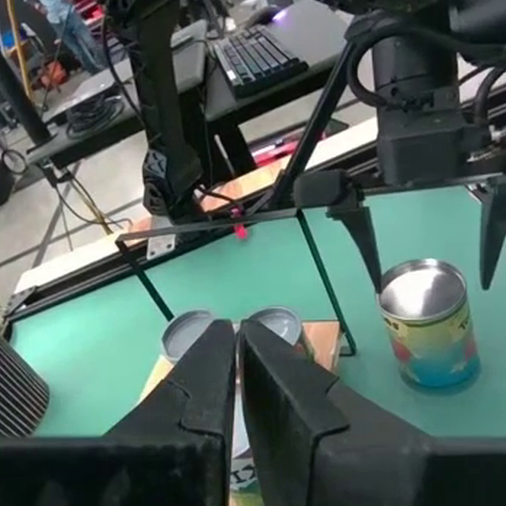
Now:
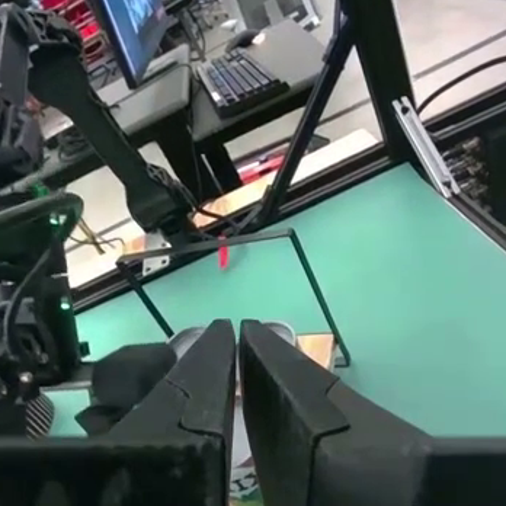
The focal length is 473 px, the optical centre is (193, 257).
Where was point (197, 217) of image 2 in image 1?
[205, 200]
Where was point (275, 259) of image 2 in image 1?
[284, 246]
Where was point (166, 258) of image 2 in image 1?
[172, 241]
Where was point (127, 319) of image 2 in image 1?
[126, 302]
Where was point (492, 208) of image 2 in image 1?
out of view
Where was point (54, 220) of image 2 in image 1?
moved
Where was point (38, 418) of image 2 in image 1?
[32, 401]
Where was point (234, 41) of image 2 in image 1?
[254, 17]
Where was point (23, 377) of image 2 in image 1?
moved
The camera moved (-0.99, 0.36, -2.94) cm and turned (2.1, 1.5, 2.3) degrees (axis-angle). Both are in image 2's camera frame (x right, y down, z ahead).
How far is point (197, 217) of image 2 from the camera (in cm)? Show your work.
In image 1: (205, 200)
Lens distortion: small
With the camera's turn undone = (205, 200) rotated by (-2.1, -1.5, -2.3) degrees = (191, 217)
Disparity in x = 191 - 197 = -6 px, too small to triangulate
Depth: about 84.1 cm
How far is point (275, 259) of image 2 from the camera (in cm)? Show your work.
In image 1: (284, 246)
Lens distortion: small
With the camera's turn undone = (284, 246) rotated by (-2.1, -1.5, -2.3) degrees = (271, 260)
Disparity in x = 271 - 275 = -4 px, too small to triangulate
Depth: about 67.1 cm
